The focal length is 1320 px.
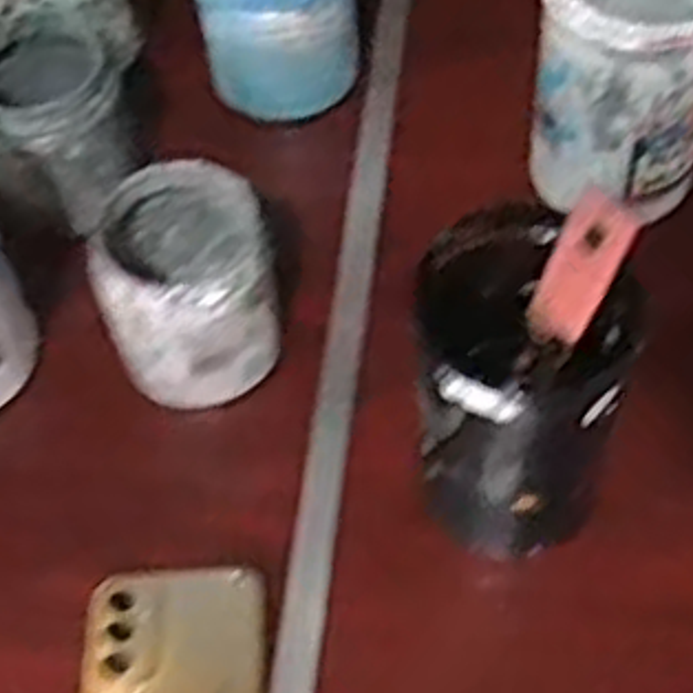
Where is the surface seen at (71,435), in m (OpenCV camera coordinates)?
(-0.138, 0.045, 0.673)

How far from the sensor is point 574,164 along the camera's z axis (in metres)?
0.684

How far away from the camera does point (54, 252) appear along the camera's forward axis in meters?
0.701

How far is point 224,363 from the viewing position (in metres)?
0.640

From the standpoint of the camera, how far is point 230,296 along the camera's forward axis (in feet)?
2.005

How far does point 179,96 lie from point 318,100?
92 mm

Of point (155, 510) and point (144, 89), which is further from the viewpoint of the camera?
point (144, 89)

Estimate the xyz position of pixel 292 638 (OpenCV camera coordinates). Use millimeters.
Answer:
(-24, 130, 589)

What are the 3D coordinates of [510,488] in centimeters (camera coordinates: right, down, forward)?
(7.1, 6.1, 56.6)

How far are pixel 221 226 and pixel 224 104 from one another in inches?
5.19

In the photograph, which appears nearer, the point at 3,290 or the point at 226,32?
the point at 3,290

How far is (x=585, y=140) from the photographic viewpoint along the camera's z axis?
66.6cm

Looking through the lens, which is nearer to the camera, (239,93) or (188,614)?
(188,614)

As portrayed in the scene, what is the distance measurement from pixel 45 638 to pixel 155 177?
219 millimetres

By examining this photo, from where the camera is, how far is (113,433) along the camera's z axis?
0.673 metres

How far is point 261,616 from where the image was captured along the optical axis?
23.39 inches

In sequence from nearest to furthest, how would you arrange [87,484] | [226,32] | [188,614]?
[188,614]
[87,484]
[226,32]

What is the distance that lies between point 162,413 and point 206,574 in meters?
0.102

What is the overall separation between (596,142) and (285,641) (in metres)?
0.289

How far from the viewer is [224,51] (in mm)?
741

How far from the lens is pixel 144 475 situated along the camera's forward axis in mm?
660

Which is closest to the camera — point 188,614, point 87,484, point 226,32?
point 188,614

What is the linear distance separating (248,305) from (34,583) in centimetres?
16.6
